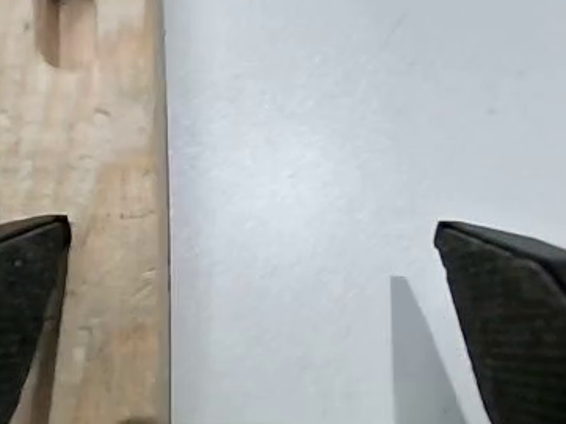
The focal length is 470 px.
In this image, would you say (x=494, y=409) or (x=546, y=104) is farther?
(x=546, y=104)

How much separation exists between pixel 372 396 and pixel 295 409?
1.9cm

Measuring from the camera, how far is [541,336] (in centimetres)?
6.7

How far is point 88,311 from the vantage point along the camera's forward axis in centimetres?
9.4

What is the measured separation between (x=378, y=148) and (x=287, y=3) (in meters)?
0.053

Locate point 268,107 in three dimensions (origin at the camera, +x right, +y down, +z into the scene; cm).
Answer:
(-0.4, -2.9, 13.4)

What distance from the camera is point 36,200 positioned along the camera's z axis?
0.319 feet

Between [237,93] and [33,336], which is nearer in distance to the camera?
[33,336]

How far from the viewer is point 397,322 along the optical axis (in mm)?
119

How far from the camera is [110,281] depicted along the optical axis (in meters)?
0.096

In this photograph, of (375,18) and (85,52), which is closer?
(85,52)

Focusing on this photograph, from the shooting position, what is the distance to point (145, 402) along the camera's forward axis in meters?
0.094

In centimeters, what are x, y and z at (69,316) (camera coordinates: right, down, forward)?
(-4.3, 2.1, 9.3)

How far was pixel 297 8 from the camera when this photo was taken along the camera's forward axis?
0.474 ft

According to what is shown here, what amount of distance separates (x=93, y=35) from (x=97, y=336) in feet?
0.231

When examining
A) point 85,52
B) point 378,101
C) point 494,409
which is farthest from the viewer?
point 378,101

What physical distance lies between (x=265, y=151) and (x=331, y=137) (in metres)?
0.019

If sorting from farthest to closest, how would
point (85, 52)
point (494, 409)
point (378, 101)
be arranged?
1. point (378, 101)
2. point (85, 52)
3. point (494, 409)

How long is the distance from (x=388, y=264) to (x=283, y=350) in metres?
0.035

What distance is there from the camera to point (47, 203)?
97 millimetres

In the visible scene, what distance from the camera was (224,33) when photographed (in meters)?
0.140

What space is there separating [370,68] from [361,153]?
2.5cm

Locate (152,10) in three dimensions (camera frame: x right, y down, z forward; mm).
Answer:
(-31, -48, 113)
